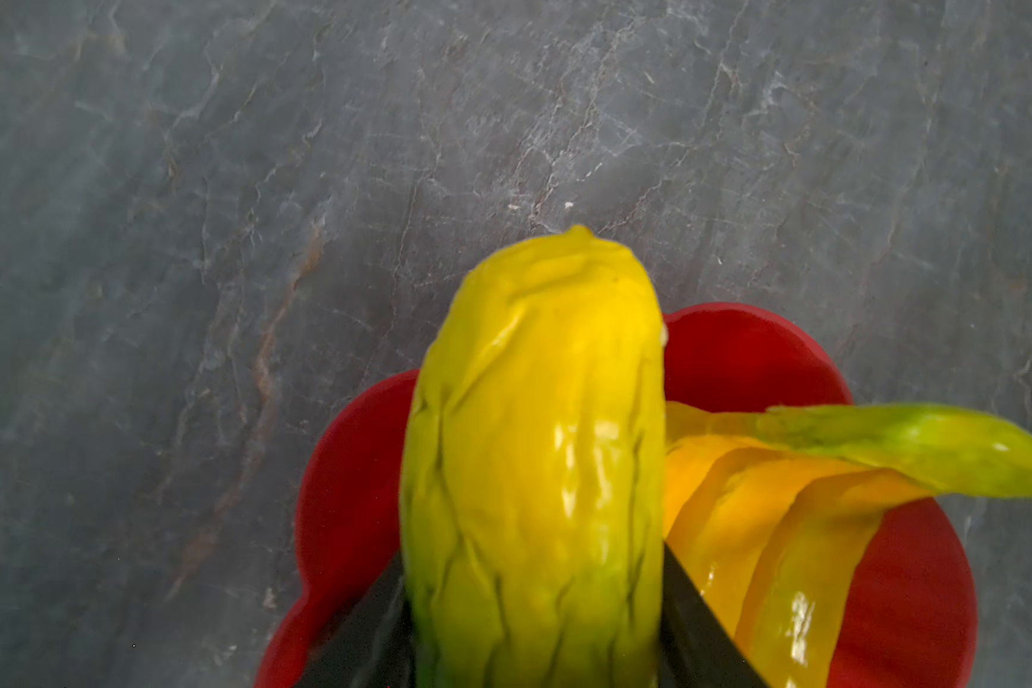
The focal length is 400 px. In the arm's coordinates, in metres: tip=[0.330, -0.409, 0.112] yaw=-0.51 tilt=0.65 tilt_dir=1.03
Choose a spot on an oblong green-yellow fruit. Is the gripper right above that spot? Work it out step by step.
Oblong green-yellow fruit: at (539, 458)
Going straight down, the gripper lands at: (523, 552)
Gap right in the picture ≈ 0.002 m
Gap up in the picture ≈ 0.025 m
Picture right, in the arm's axes = (cos(yaw), sin(yaw)) = (cos(-0.51), sin(-0.51)) = (0.873, -0.488)
Picture up, in the arm's axes = (-sin(yaw), cos(yaw)) = (0.488, 0.873)
Move = gap right × picture right + gap up × picture up = 0.002 × (0.873, -0.488) + 0.025 × (0.488, 0.873) = (0.014, 0.021) m
Target = tip + move = (0.330, -0.409) + (0.014, 0.021) = (0.344, -0.388) m
Length of the move = √(0.014² + 0.021²) = 0.025 m
Lined up (within 0.02 m)? 0.025 ≥ 0.02, so no
